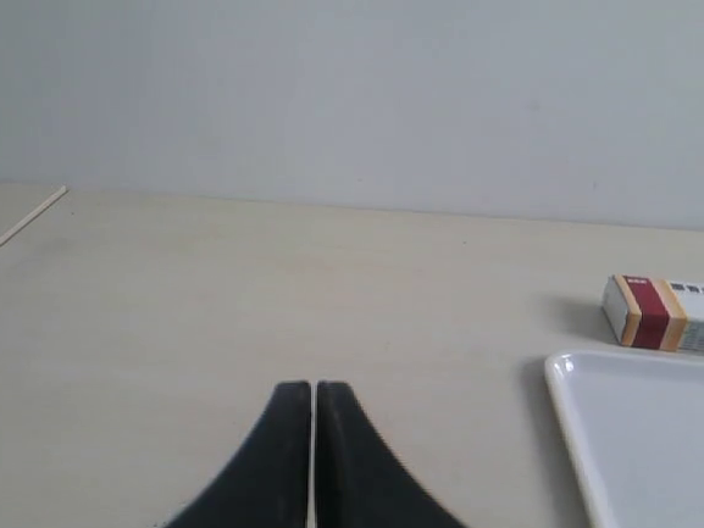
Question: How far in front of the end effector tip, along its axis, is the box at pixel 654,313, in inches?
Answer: 12.3 inches.

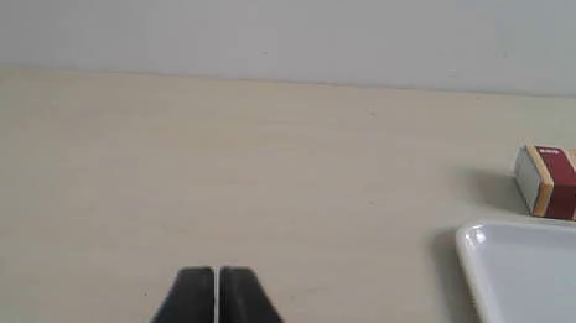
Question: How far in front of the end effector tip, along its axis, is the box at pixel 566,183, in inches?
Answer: 12.3 inches.

